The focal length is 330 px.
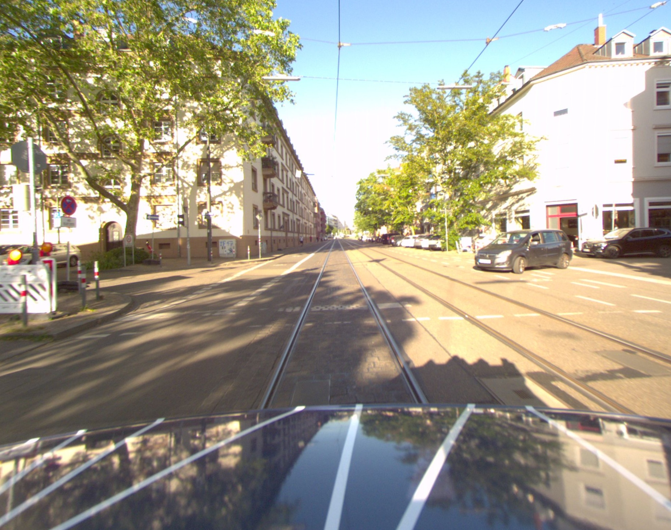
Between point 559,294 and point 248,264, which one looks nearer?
point 559,294

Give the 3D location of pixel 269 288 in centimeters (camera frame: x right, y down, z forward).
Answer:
(-214, 74, 1117)

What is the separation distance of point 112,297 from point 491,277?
12025 mm

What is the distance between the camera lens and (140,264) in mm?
20596

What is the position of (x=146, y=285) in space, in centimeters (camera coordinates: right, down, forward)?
(-701, 72, 1307)

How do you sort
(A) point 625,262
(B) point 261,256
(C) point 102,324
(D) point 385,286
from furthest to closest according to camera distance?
1. (B) point 261,256
2. (A) point 625,262
3. (D) point 385,286
4. (C) point 102,324

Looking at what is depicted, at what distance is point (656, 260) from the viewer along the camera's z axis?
15.1 meters

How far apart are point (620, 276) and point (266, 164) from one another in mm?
28022

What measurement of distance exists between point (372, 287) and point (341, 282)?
1.90 m

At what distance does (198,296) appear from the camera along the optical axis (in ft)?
33.9

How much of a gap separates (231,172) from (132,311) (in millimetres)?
18051

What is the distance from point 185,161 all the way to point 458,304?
23.6 m

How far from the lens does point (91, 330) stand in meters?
6.86

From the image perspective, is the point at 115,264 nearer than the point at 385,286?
No

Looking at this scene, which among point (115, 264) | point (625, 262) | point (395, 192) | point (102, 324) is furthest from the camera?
point (395, 192)

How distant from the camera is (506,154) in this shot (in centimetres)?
2161

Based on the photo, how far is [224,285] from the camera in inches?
491

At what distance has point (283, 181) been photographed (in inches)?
1653

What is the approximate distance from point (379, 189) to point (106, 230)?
2698 cm

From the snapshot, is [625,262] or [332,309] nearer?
[332,309]

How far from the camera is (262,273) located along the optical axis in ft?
51.1

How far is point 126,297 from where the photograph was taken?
10.6m

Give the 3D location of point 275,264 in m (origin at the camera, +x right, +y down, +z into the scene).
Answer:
(-3.58, -0.08, 20.62)
